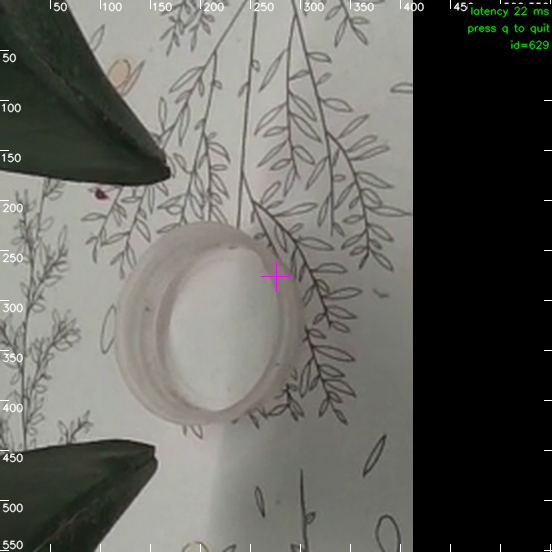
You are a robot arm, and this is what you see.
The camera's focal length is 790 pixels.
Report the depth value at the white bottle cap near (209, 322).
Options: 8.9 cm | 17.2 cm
17.2 cm

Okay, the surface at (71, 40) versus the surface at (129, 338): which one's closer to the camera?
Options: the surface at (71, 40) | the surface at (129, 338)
the surface at (71, 40)

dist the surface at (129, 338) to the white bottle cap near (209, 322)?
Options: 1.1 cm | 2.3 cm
2.3 cm

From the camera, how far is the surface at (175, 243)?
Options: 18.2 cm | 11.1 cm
18.2 cm

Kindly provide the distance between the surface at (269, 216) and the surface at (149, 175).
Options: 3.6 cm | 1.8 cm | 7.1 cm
3.6 cm

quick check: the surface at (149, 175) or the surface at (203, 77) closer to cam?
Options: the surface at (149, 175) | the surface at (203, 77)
the surface at (149, 175)

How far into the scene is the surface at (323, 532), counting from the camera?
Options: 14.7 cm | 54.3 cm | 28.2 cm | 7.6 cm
14.7 cm

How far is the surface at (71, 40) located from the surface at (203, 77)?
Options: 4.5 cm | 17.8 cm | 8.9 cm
8.9 cm

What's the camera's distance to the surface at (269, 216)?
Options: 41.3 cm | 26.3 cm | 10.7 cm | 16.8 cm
16.8 cm

